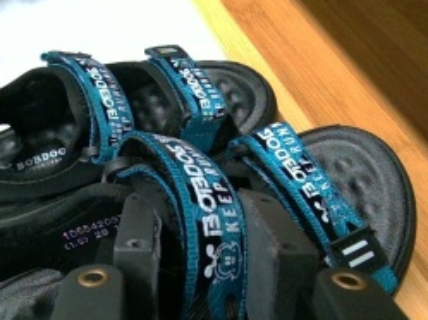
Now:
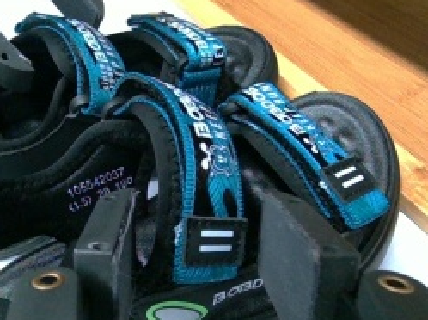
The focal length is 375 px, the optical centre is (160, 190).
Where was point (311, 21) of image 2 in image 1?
[322, 54]
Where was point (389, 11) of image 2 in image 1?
[396, 54]
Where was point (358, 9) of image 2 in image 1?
[368, 47]
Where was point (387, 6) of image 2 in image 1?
[396, 48]
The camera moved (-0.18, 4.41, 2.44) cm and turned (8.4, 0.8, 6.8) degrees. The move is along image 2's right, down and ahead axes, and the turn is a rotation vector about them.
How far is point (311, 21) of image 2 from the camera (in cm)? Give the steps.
Same point in image 1: (322, 54)
Lens distortion: small
With the camera's turn undone = (322, 54) rotated by (-8.4, -0.8, -6.8) degrees = (296, 97)
Shift in y = 97 - 21 = 76 px
Pixels from centre = 97 - 190 = -93 px
Depth = (focal length · move down - pixels from centre · move ahead) / shift = (375 · 4.41 - (-93) · 2.44) / 76 = (1653.75 - (-226.92)) / 76 = 1880.67 / 76 = 24.7 cm
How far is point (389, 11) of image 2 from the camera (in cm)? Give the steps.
Same point in image 1: (396, 54)
Lens distortion: small
With the camera's turn undone = (396, 54) rotated by (-8.4, -0.8, -6.8) degrees = (365, 89)
Shift in y = 89 - 11 = 78 px
Pixels from centre = 89 - 190 = -101 px
Depth = (focal length · move down - pixels from centre · move ahead) / shift = (375 · 4.41 - (-101) · 2.44) / 78 = (1653.75 - (-246.44)) / 78 = 1900.19 / 78 = 24.4 cm
